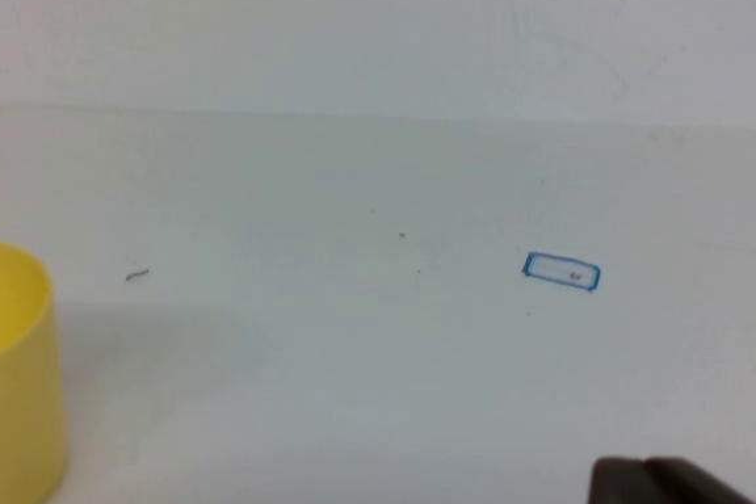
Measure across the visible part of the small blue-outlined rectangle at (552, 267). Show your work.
Actual size ≈ 3.6 cm
Edges: (525, 261), (599, 279)
Size in pixels = √((599 - 525)² + (279 - 261)²) = 76 px
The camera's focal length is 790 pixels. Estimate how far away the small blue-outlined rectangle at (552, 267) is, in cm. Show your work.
Depth = focal length · actual size / size in pixels = 790 · 3.6 / 76 = 37.4 cm
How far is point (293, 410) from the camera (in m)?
0.324
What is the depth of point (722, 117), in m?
0.501
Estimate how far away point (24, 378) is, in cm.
26.1
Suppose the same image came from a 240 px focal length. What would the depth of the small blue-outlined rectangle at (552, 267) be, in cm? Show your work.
Depth = focal length · actual size / size in pixels = 240 · 3.6 / 76 = 11.4 cm
